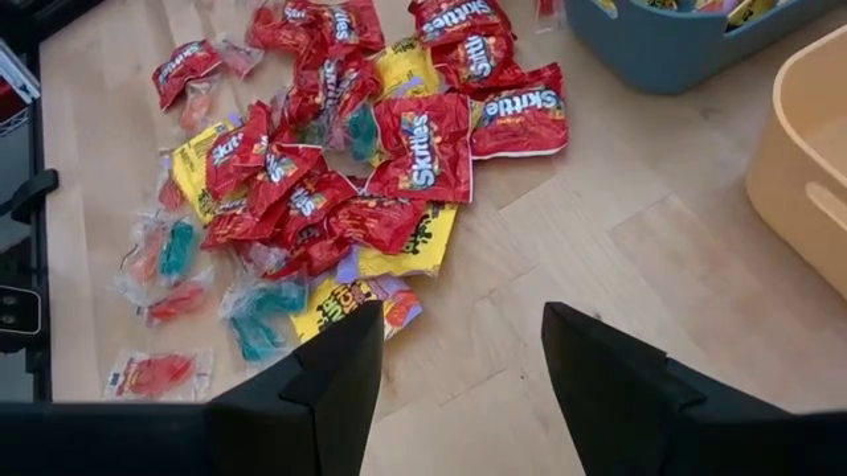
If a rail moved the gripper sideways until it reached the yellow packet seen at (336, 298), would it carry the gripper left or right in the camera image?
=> left
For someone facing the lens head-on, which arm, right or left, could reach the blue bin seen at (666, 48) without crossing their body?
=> left
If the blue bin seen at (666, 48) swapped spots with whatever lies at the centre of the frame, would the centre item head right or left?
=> right
